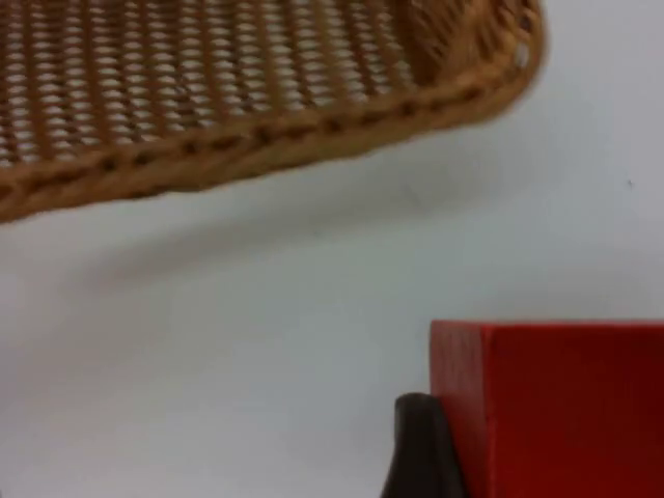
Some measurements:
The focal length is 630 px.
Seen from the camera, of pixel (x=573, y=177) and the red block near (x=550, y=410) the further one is pixel (x=573, y=177).
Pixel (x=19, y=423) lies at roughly 39.5 cm from the camera.
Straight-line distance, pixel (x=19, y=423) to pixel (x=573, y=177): 41.3 cm.
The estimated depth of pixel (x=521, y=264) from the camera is 44.8 cm.
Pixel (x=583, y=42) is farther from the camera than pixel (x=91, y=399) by 10.9 cm.
